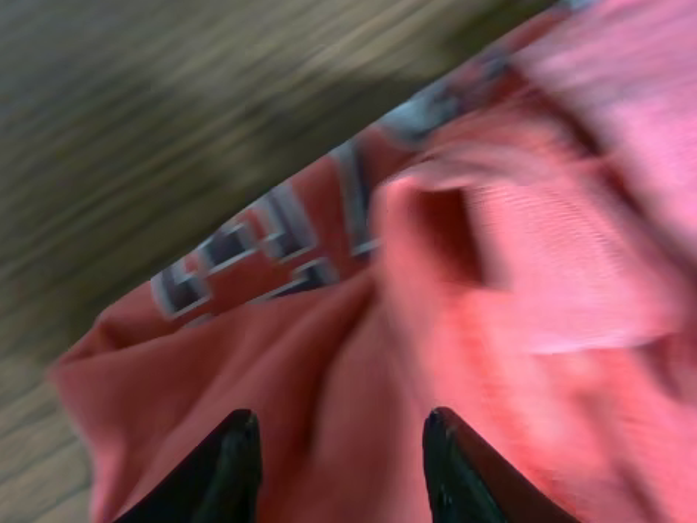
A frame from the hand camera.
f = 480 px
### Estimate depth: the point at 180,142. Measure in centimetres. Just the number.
16.0

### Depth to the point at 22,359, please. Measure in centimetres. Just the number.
15.0

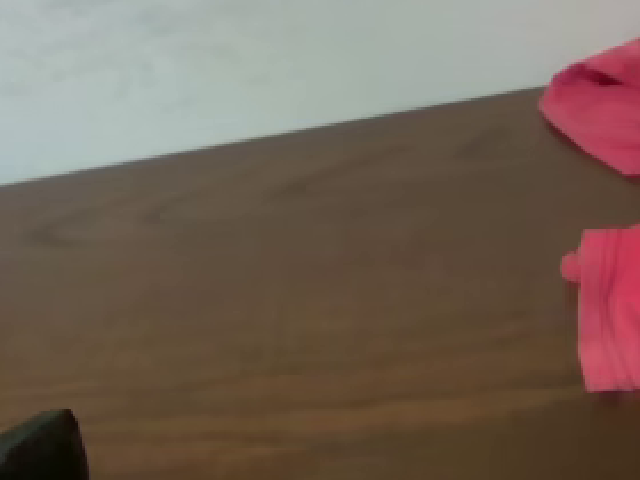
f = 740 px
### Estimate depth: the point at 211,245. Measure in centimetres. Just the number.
51.0

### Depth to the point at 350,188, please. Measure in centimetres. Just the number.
52.6

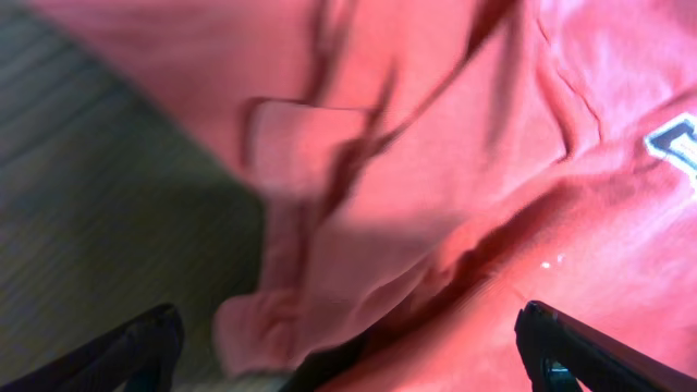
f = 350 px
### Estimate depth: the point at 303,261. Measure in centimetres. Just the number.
13.5

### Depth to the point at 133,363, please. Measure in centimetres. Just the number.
7.5

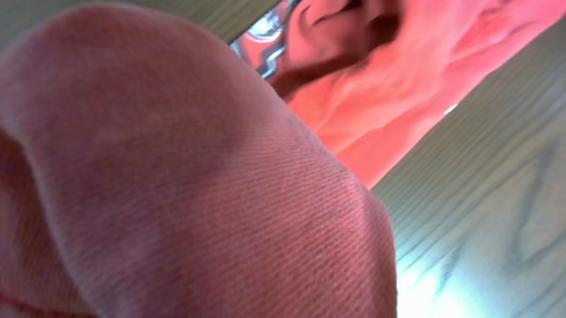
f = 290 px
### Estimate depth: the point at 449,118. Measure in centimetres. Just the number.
23.5

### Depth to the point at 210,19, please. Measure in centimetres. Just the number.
22.7

